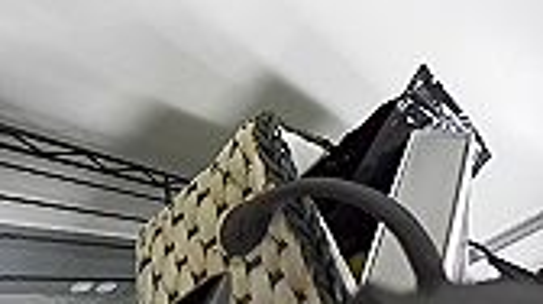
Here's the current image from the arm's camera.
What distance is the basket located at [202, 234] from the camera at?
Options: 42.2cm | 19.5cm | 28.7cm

19.5cm

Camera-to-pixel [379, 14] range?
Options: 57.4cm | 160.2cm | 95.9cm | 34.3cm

34.3cm

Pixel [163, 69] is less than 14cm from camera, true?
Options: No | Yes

No

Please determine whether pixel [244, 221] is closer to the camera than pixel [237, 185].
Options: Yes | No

Yes

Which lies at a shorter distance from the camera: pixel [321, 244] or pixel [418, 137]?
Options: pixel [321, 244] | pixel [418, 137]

pixel [321, 244]

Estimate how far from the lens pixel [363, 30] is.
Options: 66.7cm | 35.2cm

35.2cm

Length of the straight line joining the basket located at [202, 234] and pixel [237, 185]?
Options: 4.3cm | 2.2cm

4.3cm

